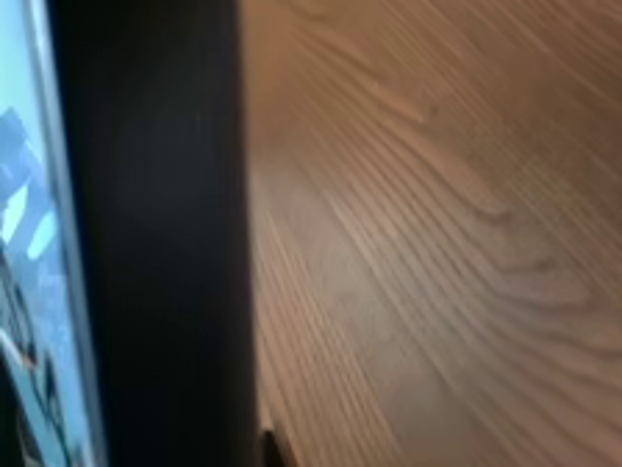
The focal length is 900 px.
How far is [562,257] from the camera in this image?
1.371ft

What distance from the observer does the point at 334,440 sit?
51.9 cm

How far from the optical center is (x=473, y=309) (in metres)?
0.454

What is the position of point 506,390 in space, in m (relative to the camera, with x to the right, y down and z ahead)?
(0.083, 0.069, 0.423)

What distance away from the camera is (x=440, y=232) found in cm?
49.3

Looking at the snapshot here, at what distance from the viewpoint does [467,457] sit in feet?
1.409

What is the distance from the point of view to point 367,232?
0.548m

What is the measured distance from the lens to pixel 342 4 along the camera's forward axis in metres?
0.656

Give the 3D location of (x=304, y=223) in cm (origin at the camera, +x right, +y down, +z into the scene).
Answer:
(-0.7, -0.6, 61.5)

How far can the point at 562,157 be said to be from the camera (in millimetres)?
436

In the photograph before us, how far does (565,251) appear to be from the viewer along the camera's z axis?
0.417m

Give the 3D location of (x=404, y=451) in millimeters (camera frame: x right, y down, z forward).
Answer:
(44, 109, 467)

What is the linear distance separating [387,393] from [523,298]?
0.098 meters
